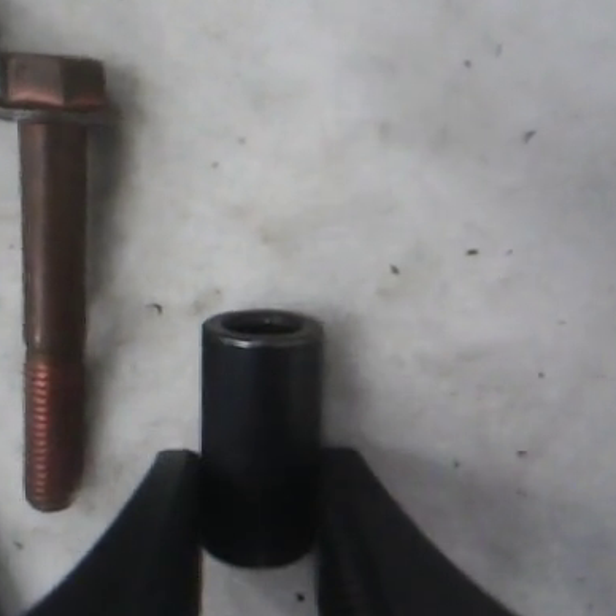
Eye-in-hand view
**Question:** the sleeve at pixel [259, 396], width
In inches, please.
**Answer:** 0.7 in

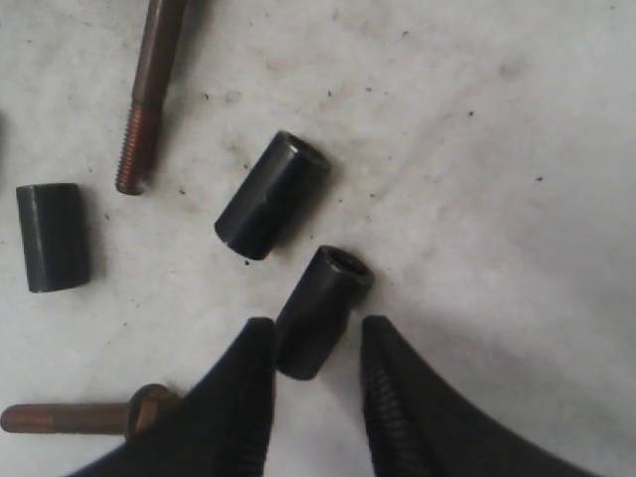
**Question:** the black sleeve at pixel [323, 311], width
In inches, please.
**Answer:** 0.7 in

